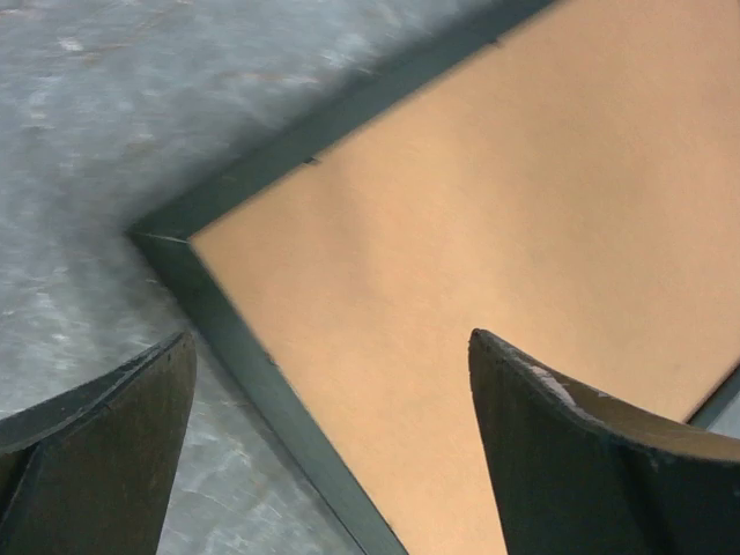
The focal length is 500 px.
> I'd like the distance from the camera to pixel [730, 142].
about 0.376 meters
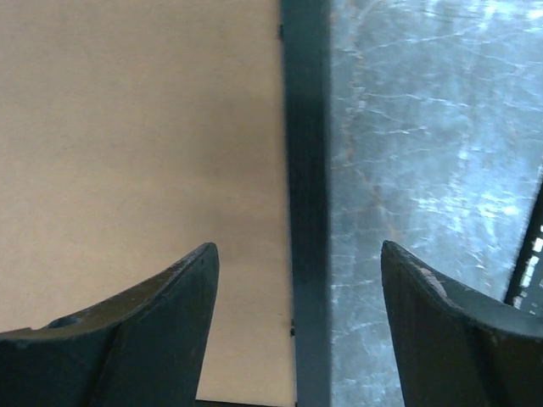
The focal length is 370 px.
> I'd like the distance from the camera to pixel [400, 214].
about 0.179 meters
